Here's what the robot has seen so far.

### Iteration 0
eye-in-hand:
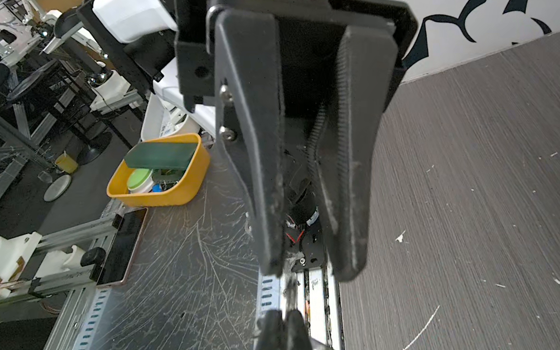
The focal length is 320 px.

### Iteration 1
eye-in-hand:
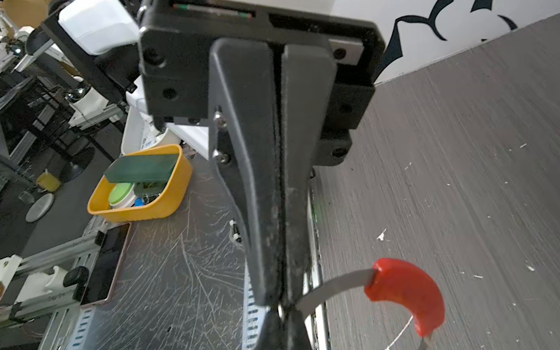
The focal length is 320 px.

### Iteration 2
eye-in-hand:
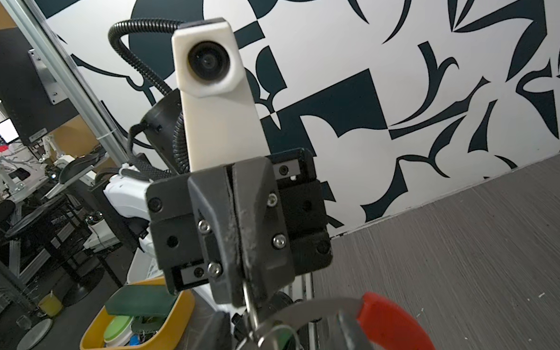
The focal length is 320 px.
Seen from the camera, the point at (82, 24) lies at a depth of 592 mm.
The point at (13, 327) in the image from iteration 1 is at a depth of 748 mm.
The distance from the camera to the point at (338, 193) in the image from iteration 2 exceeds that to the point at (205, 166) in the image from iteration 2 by 587 mm.
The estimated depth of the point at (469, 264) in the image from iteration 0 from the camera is 424 mm.
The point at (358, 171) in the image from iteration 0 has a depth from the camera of 102 mm.
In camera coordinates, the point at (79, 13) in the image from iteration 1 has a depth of 302 mm.
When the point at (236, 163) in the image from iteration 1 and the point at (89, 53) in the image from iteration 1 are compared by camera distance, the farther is the point at (89, 53) in the image from iteration 1.
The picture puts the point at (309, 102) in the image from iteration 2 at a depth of 656 mm.
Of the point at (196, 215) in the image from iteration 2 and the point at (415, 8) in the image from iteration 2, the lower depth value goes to the point at (196, 215) in the image from iteration 2.
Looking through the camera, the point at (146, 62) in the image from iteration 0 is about 422 mm away.
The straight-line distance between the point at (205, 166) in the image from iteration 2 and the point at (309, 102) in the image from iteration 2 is 512 mm.
